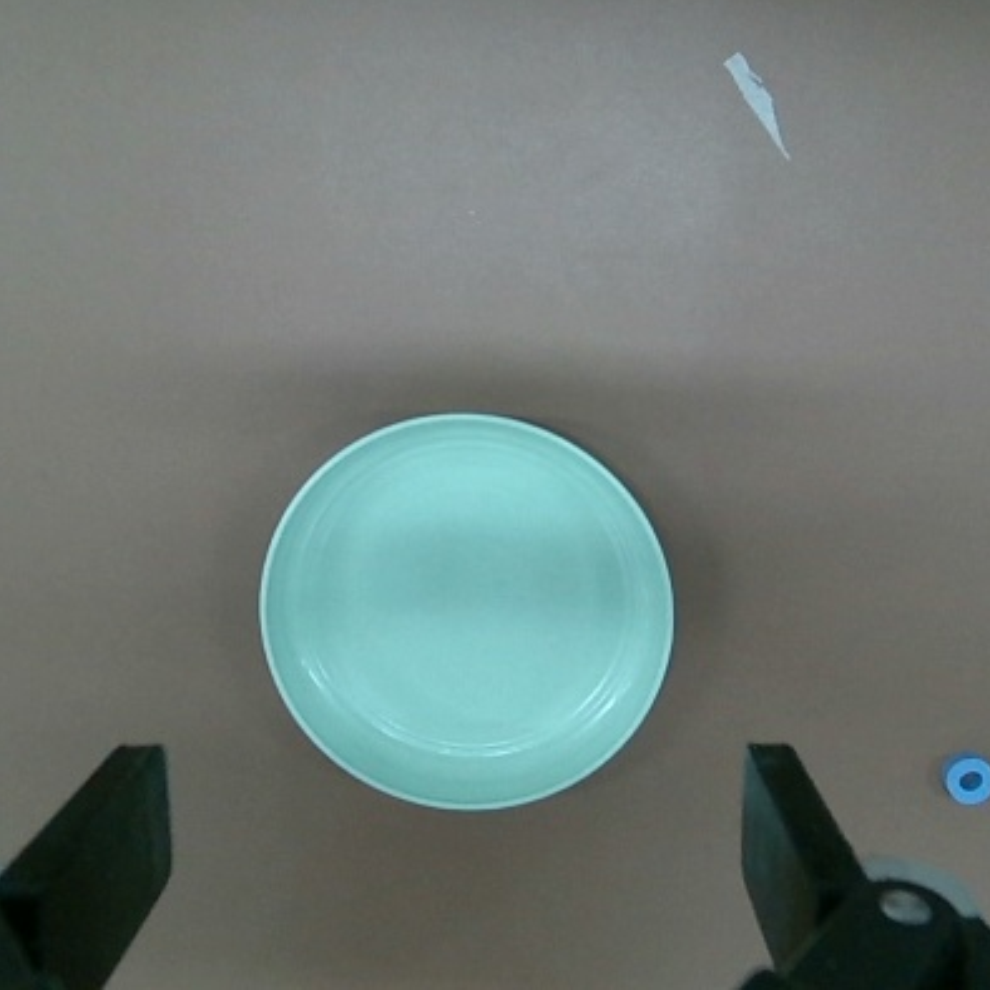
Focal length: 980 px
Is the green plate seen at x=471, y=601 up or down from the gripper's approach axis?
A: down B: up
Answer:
A
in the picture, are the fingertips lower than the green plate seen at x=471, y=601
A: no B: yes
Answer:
B
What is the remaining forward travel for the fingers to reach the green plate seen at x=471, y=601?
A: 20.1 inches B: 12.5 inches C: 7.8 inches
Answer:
B
